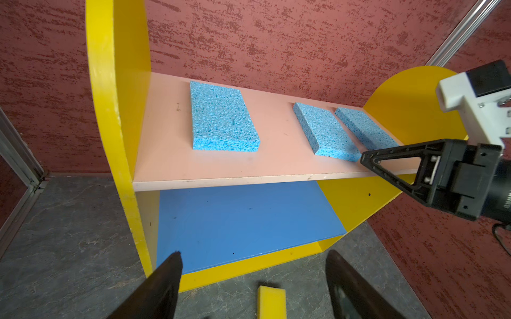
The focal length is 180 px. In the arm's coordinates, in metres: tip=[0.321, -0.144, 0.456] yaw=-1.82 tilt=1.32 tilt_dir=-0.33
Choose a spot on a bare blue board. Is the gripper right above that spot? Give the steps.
Bare blue board: pixel (243, 221)
Where the gripper would land: below the picture
Offset right in the picture: about 0.063 m
Offset up in the picture: about 0.201 m
Picture right, in the arm's axes = (cos(yaw), sin(yaw)) = (cos(-1.82), sin(-1.82)) = (-0.247, -0.969)
Picture up, in the arm's axes = (-sin(yaw), cos(yaw)) = (0.969, -0.247)
Move = offset right * picture right + offset up * picture up = 0.063 * (-0.247, -0.969) + 0.201 * (0.969, -0.247) = (0.179, -0.111) m
New position = tip + move = (0.321, -0.144) + (0.179, -0.111) = (0.500, -0.255) m
Length of the move = sqrt(0.179^2 + (-0.111)^2) = 0.211 m
Lined up (within 0.02 m)? 0.211 >= 0.02, so no
